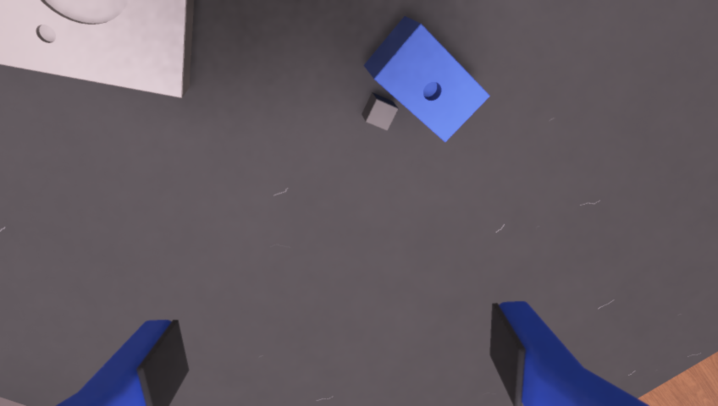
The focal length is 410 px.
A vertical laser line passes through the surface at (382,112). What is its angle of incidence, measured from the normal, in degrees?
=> 0 degrees
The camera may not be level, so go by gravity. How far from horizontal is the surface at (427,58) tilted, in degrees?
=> 0 degrees
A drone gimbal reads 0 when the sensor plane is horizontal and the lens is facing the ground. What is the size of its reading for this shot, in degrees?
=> 32 degrees
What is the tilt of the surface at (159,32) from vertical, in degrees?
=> 90 degrees
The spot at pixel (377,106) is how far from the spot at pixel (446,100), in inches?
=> 2 inches
